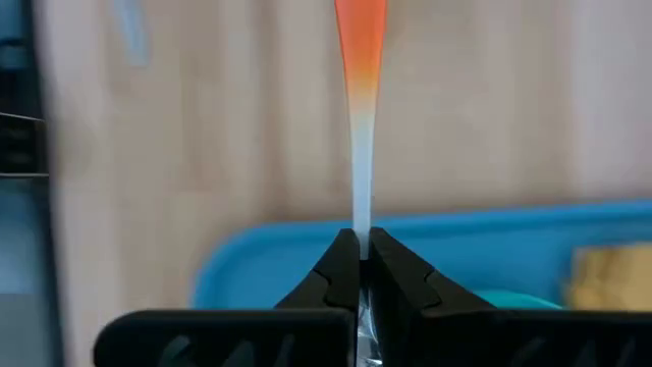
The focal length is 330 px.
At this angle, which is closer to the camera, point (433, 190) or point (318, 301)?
point (318, 301)

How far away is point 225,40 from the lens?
0.855 feet

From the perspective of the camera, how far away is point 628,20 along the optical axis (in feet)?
0.860

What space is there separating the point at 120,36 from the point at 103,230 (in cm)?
15.7

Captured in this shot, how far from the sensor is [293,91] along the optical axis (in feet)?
0.863

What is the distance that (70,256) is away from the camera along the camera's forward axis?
26.9 centimetres

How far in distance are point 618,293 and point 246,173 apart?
0.311m

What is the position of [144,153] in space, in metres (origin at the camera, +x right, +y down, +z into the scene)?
(-0.148, -0.025, 0.265)

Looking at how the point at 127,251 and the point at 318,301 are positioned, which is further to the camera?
the point at 127,251

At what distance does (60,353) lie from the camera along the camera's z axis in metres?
0.275

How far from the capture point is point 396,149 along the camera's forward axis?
0.874ft

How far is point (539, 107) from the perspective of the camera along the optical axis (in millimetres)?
265

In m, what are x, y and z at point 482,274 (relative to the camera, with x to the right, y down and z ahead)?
(0.127, 0.074, 0.269)

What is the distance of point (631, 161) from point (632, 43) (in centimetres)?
9.5

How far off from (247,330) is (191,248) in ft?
0.849

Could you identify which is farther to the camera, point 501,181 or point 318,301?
point 501,181

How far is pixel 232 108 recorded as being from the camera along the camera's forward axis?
0.264 m

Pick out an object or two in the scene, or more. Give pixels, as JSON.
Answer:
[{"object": "orange handle", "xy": [361, 41]}]
